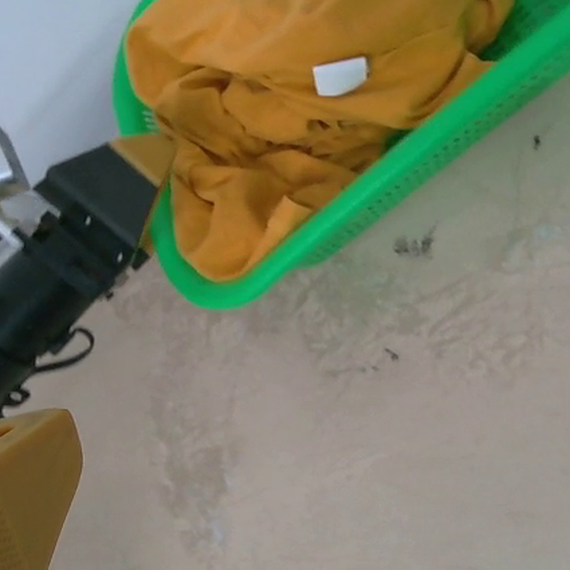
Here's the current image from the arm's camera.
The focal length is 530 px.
For the fingers to point right at the cloth located at (270,34), the wrist-cam view says move up.
The distance between the lens and the cloth located at (270,34) is 31 cm.
To center on the cloth located at (270,34), the arm must translate left.
